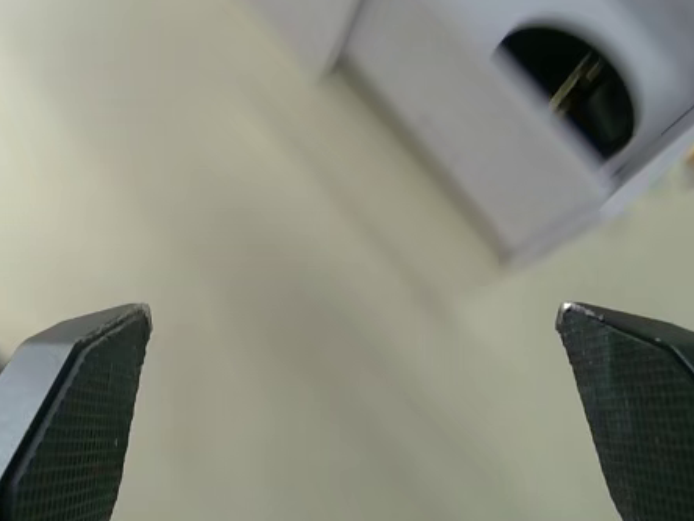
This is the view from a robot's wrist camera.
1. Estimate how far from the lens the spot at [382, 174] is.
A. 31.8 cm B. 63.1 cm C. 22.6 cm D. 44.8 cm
C
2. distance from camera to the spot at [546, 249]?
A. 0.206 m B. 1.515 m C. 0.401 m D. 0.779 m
A
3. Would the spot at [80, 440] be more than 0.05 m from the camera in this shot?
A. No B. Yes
B
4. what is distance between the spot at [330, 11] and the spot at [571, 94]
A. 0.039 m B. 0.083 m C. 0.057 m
B
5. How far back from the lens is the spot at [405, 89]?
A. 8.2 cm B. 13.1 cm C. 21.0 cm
C
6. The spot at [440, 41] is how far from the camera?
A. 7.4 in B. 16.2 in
A
